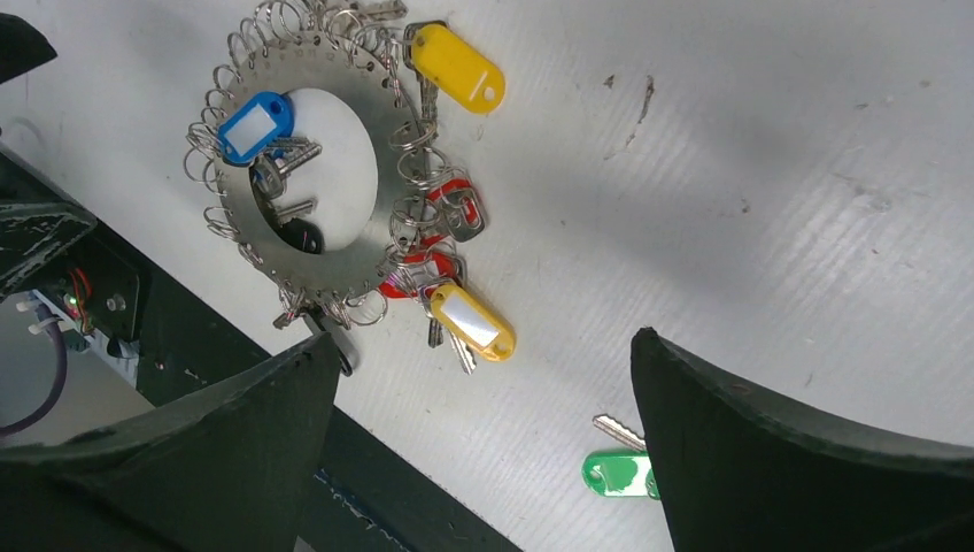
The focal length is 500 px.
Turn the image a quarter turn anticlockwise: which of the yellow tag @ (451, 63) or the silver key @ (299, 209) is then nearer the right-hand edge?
The silver key.
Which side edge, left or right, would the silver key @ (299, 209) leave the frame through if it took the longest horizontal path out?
Right.
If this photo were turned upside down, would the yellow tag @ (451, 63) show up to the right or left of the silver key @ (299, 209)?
Left.
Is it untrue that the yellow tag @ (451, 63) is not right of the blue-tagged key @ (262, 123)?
Yes.
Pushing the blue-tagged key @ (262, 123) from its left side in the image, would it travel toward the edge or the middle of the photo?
The middle.
